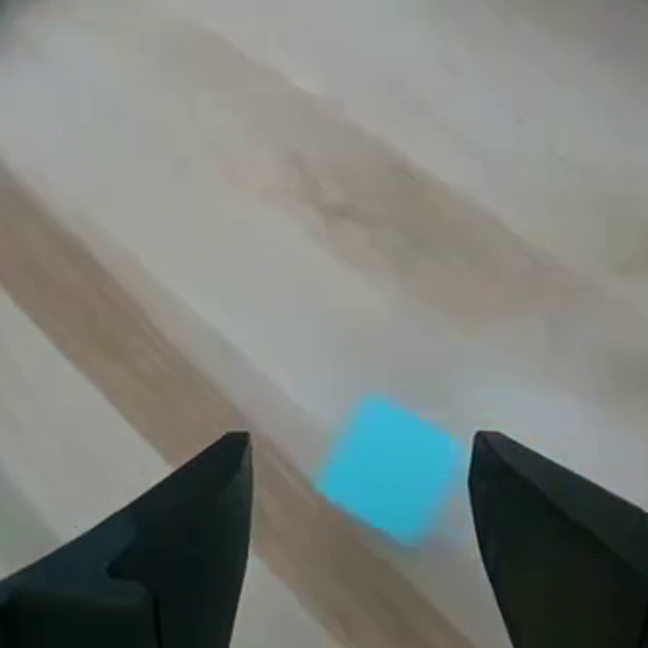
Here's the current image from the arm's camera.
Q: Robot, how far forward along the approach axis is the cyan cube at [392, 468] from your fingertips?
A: 5.3 cm.
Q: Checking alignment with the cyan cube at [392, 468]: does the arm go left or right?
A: Right.
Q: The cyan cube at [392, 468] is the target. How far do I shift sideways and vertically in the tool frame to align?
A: 1.5 cm right, 3.4 cm down.
